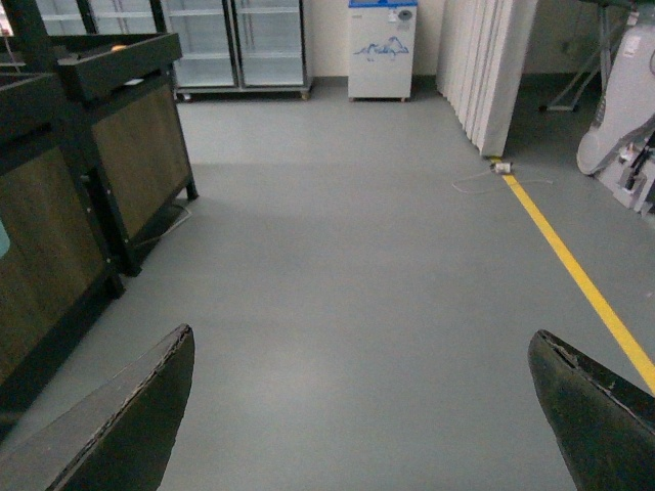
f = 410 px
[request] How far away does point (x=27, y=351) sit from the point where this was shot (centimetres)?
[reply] Around 99.5 cm
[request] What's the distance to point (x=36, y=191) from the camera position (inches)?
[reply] Around 40.7 in
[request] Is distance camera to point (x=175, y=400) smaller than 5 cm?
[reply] No
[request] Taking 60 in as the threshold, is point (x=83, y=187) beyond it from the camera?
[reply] No
